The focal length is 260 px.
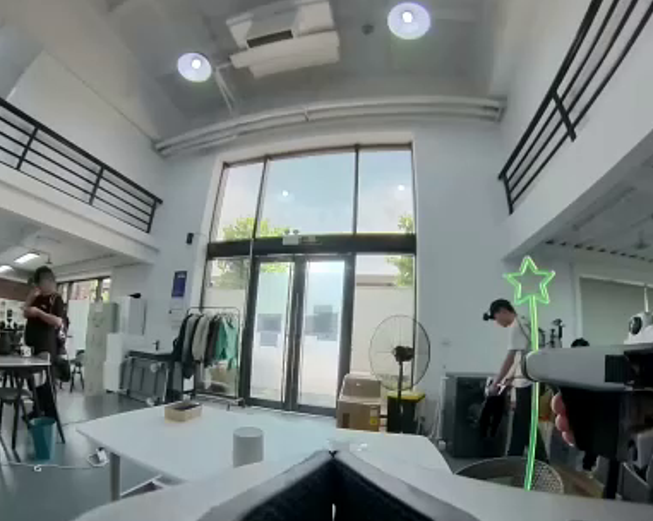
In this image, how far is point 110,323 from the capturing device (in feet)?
12.59

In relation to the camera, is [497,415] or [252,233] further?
[252,233]

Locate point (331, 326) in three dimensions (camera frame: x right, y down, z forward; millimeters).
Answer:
(76, 975, 3747)

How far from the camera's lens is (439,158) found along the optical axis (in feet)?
13.10

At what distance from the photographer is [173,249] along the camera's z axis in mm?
4450

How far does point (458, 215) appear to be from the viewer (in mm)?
3633

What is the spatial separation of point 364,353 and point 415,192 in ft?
8.37

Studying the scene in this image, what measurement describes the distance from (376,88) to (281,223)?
2.89 metres

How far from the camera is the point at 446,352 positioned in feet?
10.02

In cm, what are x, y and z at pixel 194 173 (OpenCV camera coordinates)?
(-260.2, -181.9, 495.1)

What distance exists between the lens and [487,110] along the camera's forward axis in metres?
3.79

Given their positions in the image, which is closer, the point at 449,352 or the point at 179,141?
the point at 449,352

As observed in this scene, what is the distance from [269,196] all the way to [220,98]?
98.33 inches

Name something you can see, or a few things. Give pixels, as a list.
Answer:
- star [530, 285]

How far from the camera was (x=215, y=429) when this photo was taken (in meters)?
0.77

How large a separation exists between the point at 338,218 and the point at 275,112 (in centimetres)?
217.0

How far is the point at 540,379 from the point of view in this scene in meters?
0.17

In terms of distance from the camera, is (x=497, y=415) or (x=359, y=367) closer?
(x=497, y=415)
